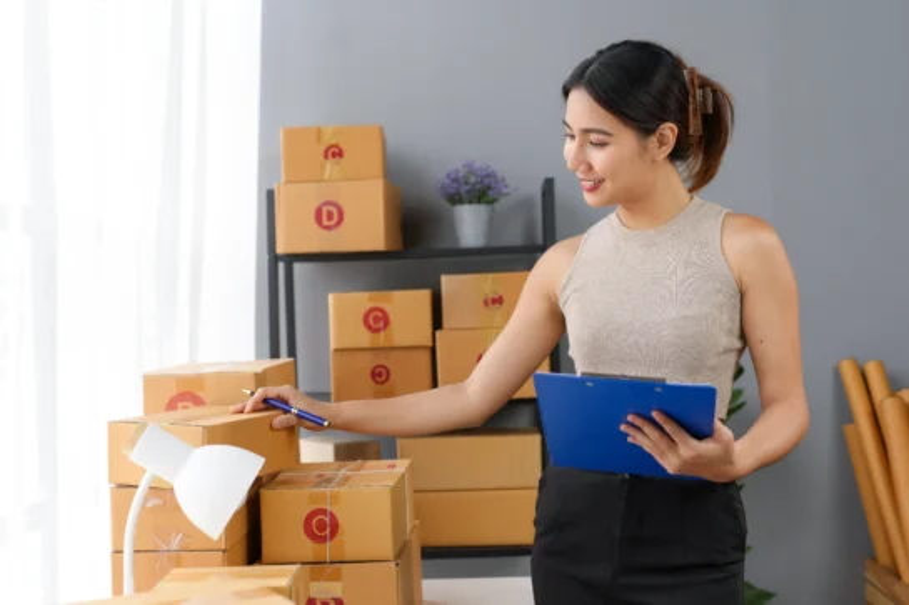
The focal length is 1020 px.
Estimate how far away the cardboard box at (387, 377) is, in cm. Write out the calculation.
Edges: (330, 376), (433, 372)
True size ≈ 30.4 cm
Apparent size = √((433 - 330)² + (376 - 372)²) = 103 px
Distance from the camera = focal length × true size / apparent size = 1020 × 30.4 / 103 = 301.0 cm
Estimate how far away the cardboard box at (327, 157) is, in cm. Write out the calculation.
Edges: (281, 155), (385, 151)
True size ≈ 30.5 cm
Apparent size = √((385 - 281)² + (155 - 151)²) = 104 px
Distance from the camera = focal length × true size / apparent size = 1020 × 30.5 / 104 = 299.1 cm
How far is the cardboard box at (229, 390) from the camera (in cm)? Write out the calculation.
Edges: (143, 392), (295, 374)
True size ≈ 26.9 cm
Apparent size = √((295 - 143)² + (392 - 374)²) = 153 px
Distance from the camera = focal length × true size / apparent size = 1020 × 26.9 / 153 = 179.3 cm
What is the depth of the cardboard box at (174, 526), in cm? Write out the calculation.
Edges: (109, 518), (248, 518)
True size ≈ 21.7 cm
Apparent size = 248 - 109 = 139 px
Distance from the camera = focal length × true size / apparent size = 1020 × 21.7 / 139 = 159.2 cm
